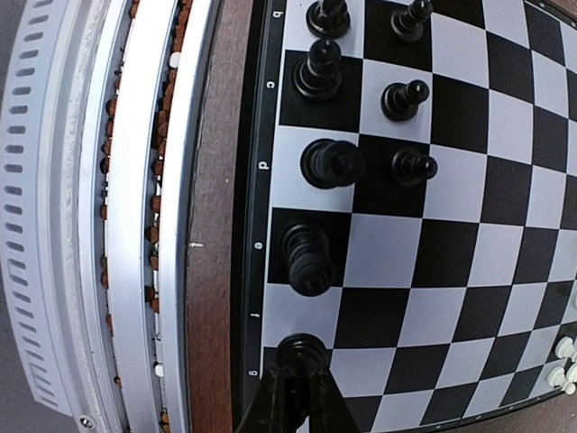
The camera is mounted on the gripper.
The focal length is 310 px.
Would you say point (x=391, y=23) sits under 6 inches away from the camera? yep
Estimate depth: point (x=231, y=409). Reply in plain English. Looking through the camera, point (x=231, y=409) is about 15.2 centimetres away.
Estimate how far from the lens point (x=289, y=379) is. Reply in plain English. Relative to the camera, point (x=289, y=379) sits at a depth of 8.8 centimetres.
